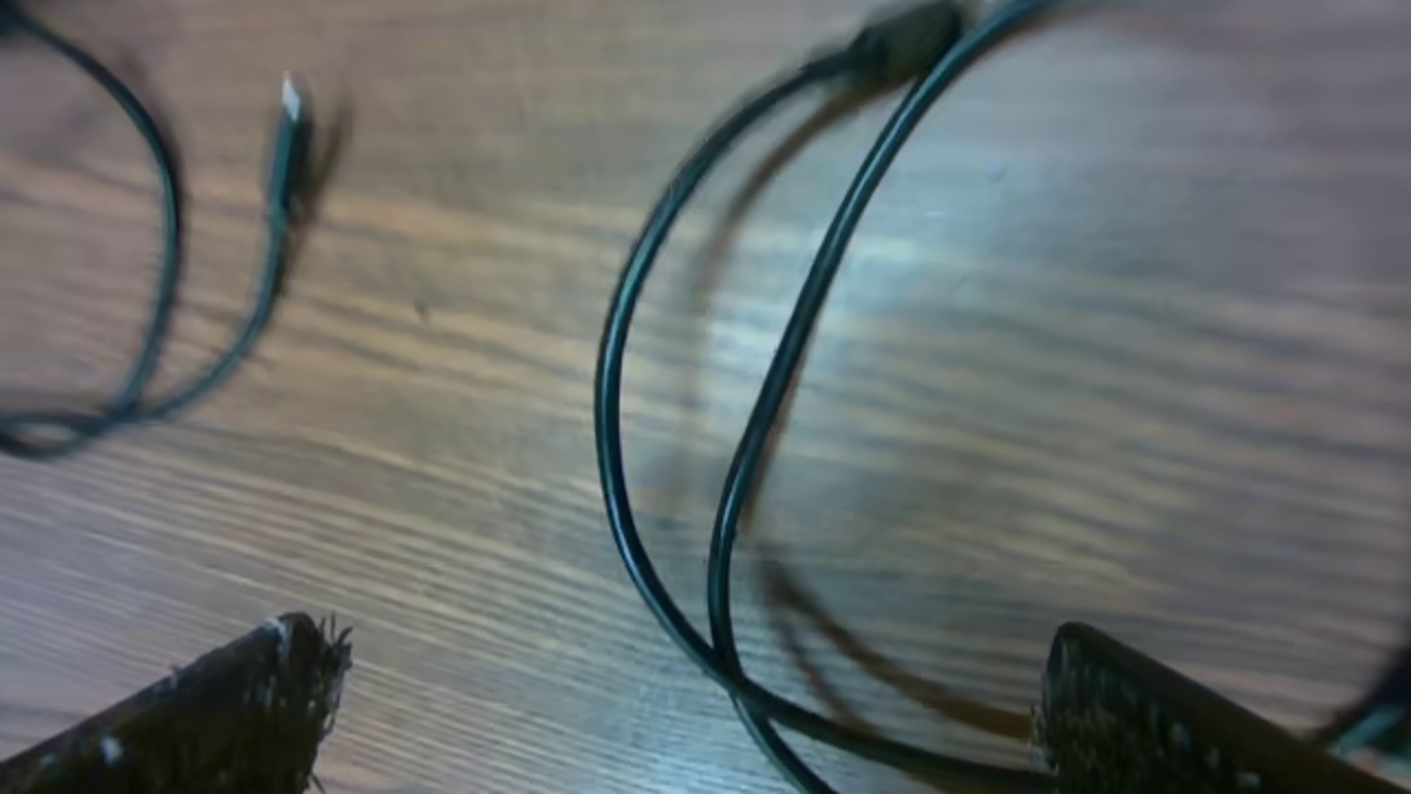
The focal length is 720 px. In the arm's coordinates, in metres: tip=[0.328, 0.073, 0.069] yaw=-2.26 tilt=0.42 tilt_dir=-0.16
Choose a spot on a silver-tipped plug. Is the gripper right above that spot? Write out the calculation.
Silver-tipped plug: pixel (289, 111)
Spot straight below the gripper: (771, 521)
Gap right in the picture ≈ -0.133 m
Gap up in the picture ≈ 0.104 m
Picture right, in the arm's axes = (cos(yaw), sin(yaw)) = (cos(-2.26), sin(-2.26)) = (-0.636, -0.772)
Picture up, in the arm's axes = (-sin(yaw), cos(yaw)) = (0.772, -0.636)
Move = gap right × picture right + gap up × picture up = -0.133 × (-0.636, -0.772) + 0.104 × (0.772, -0.636) = (0.165, 0.037) m
Target = tip + move = (0.328, 0.073) + (0.165, 0.037) = (0.493, 0.110) m
Distance to move = √(0.165² + 0.037²) = 0.169 m
Lined up (within 0.02 m)? 0.169 ≥ 0.02, so no
